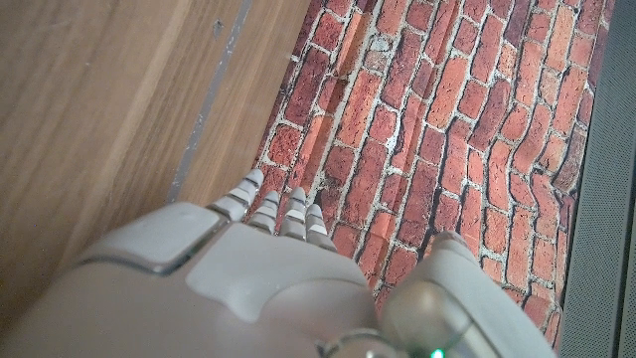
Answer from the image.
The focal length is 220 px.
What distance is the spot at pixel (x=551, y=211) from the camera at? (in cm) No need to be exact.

It's 55 cm away.

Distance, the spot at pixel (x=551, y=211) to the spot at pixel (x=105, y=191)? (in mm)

It's about 826 mm.

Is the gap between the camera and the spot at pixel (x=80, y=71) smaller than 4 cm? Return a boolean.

False

